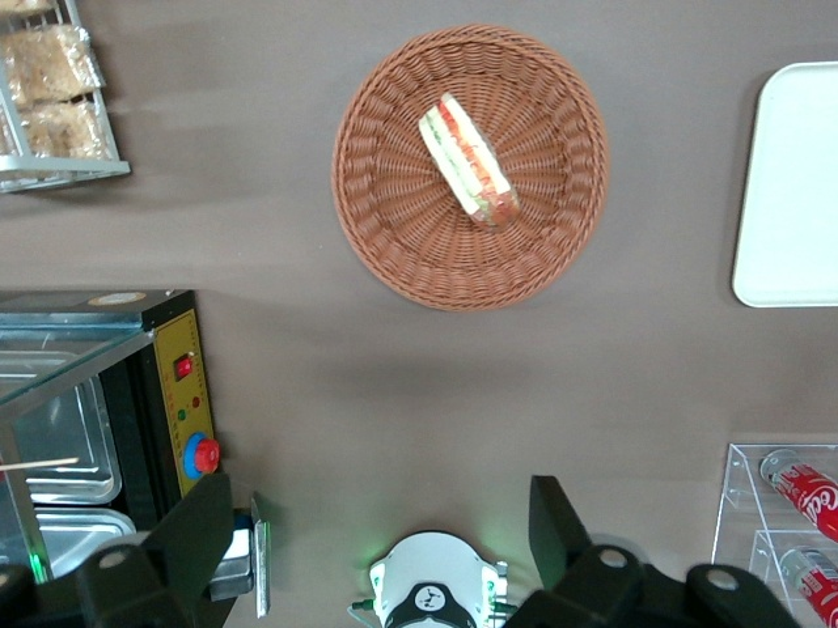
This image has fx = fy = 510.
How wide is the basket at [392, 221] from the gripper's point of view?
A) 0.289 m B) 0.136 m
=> A
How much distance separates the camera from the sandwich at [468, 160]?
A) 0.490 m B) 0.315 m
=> A
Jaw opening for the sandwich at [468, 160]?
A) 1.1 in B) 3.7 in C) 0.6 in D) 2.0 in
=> D
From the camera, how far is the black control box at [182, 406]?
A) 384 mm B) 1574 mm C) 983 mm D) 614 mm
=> D
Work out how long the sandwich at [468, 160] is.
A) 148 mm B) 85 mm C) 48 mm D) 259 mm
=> A
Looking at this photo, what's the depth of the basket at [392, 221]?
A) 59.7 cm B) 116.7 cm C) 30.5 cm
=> A
